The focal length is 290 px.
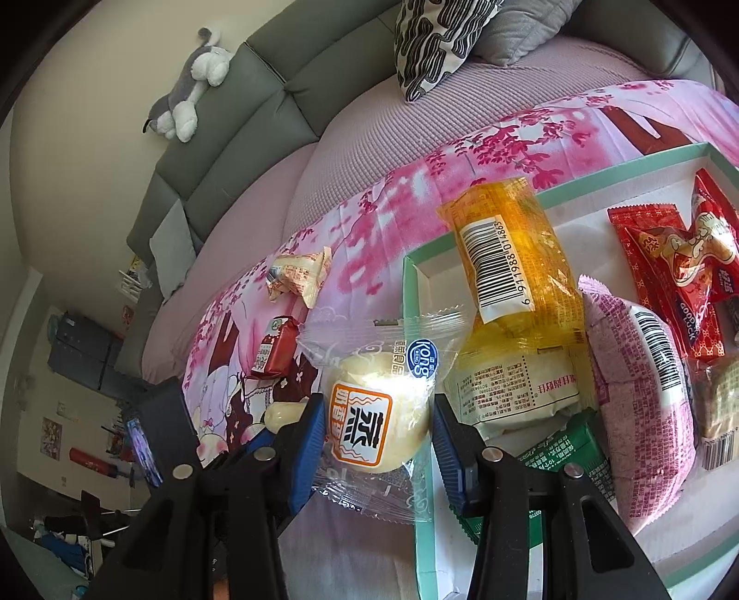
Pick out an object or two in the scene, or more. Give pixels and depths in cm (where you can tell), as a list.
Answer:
- clear-wrapped pale bun (377,416)
- mint-green cardboard box (409,296): 18.8 cm

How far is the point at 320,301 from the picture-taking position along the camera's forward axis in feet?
0.98

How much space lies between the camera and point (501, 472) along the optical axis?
0.07 metres

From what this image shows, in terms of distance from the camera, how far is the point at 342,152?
44.1cm

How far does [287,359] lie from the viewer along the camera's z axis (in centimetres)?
28.5

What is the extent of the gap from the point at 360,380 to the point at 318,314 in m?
0.20

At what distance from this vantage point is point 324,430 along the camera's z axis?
10.6 centimetres

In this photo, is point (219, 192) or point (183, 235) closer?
point (219, 192)

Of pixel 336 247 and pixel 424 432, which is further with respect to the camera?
pixel 336 247

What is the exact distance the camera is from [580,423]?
90 millimetres

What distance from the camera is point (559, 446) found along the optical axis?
0.09 metres

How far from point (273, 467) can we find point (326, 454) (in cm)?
3.9

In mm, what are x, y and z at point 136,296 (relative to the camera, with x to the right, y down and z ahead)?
(-1952, -245, 1720)

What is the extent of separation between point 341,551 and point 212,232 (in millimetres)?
1183

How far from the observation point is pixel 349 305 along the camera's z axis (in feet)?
0.87

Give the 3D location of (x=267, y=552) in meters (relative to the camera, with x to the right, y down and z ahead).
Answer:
(-0.022, 0.046, 0.041)

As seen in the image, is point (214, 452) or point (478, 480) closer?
point (478, 480)

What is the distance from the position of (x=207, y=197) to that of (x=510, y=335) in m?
1.27
